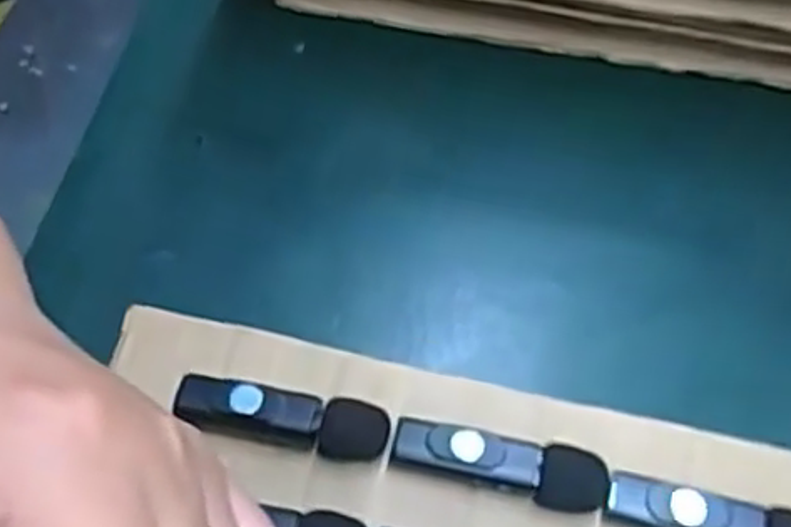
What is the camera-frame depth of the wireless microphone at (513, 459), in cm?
30.0
